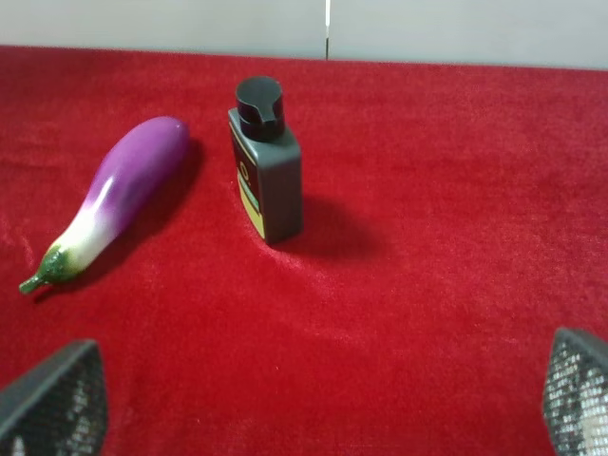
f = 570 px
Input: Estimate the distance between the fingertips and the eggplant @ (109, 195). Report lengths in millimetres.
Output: Roughly 362 mm
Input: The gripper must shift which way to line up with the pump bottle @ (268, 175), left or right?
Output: Left
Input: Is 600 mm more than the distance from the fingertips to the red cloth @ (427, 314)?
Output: Yes
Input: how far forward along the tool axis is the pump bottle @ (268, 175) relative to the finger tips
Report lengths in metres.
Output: Roughly 0.273 m
